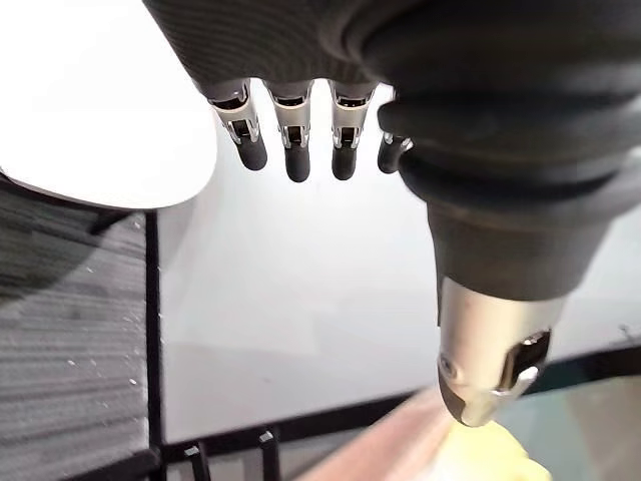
line length the spot at pixel 551,275 to the spot at pixel 330,38 (inches): 3.0
the spot at pixel 59,347 → the spot at pixel 246,130 length (inches): 33.5
Euclidean the spot at pixel 350,28–the spot at pixel 302,296 (inches): 23.2
distance from camera to the spot at pixel 350,28 (inches): 2.4
more remote of the spot at pixel 59,347 and the spot at pixel 358,106: spot at pixel 59,347
the spot at pixel 330,38 depth from viewpoint (inches): 2.6
